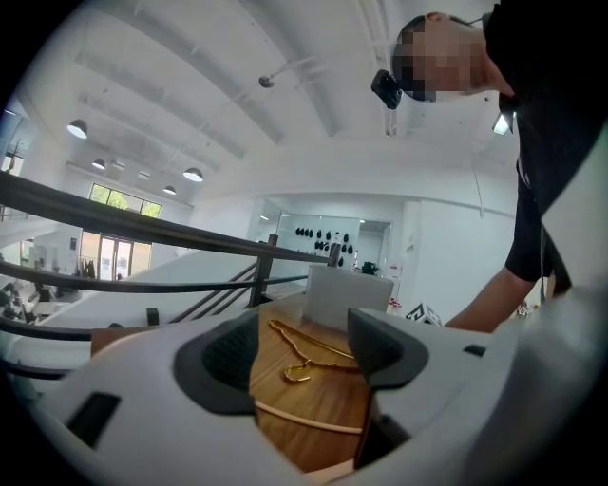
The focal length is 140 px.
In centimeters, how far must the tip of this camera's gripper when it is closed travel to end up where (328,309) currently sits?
49.3

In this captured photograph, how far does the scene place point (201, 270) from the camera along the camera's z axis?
179.0 centimetres

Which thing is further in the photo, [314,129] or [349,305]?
[314,129]

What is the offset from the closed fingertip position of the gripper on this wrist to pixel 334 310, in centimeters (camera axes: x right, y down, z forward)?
(11.3, 22.9, 41.2)

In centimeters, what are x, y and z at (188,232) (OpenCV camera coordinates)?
(-40.9, -2.6, 42.4)

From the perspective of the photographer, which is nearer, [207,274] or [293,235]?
[207,274]

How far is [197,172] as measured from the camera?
2768 millimetres

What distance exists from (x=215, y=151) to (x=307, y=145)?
116.29 inches

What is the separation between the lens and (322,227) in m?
4.476

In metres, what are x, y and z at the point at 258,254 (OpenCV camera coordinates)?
(-0.254, 0.087, 0.775)

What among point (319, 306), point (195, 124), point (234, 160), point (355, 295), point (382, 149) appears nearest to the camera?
point (355, 295)

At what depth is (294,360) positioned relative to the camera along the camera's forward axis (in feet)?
1.006

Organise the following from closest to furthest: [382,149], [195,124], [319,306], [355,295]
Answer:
[355,295], [319,306], [382,149], [195,124]

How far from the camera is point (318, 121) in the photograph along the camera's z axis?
2.260m

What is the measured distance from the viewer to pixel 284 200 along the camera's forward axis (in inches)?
184.88

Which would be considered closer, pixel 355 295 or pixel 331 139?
pixel 355 295

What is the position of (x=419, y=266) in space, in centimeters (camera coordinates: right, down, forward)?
(159.4, 37.3, 164.7)

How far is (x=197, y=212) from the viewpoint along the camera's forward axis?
5.235 meters

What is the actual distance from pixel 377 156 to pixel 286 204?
3.291 meters

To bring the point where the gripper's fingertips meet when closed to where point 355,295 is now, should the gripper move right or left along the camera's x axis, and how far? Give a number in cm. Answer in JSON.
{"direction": "right", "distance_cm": 18.2}

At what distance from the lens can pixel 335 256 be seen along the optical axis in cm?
225.8

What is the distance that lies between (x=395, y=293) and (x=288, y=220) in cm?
395.0

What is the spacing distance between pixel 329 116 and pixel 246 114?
66.75 inches

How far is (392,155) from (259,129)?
2.960 meters

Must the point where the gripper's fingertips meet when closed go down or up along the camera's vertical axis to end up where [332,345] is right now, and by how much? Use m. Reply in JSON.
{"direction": "down", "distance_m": 0.293}

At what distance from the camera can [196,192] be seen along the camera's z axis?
5.363 m

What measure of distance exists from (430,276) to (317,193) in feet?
7.466
